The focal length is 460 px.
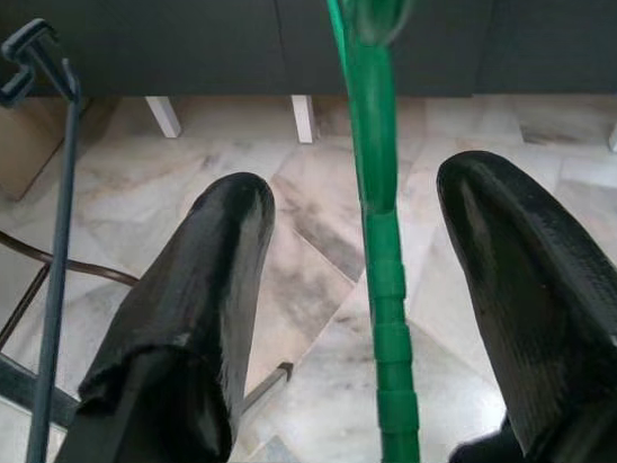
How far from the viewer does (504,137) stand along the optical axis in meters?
1.14

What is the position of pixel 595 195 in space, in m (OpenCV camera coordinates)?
(0.625, -0.079, 0.991)

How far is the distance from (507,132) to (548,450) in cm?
121.2

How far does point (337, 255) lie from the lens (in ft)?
3.23

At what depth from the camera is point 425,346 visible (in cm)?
84.2

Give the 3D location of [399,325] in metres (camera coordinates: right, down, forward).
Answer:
(0.018, 0.019, 0.091)

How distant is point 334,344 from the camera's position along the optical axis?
0.86 m

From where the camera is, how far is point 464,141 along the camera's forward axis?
3.775 feet

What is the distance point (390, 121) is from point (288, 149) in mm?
1121

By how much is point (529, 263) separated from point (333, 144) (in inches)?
44.87

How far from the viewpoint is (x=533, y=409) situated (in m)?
0.07

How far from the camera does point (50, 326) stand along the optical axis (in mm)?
203

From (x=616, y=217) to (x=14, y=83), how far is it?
1.08 m

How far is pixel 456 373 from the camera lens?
2.632 feet

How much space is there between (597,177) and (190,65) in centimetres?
92.8

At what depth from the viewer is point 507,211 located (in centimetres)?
7.5

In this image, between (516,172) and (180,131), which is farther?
(180,131)

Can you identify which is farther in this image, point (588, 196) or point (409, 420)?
point (588, 196)

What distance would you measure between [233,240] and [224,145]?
1.19 m

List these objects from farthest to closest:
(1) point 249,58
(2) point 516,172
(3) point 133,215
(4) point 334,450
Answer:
1. (3) point 133,215
2. (1) point 249,58
3. (4) point 334,450
4. (2) point 516,172

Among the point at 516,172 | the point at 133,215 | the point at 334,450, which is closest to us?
the point at 516,172

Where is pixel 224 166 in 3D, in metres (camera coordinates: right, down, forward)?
(-0.219, -0.169, 1.173)
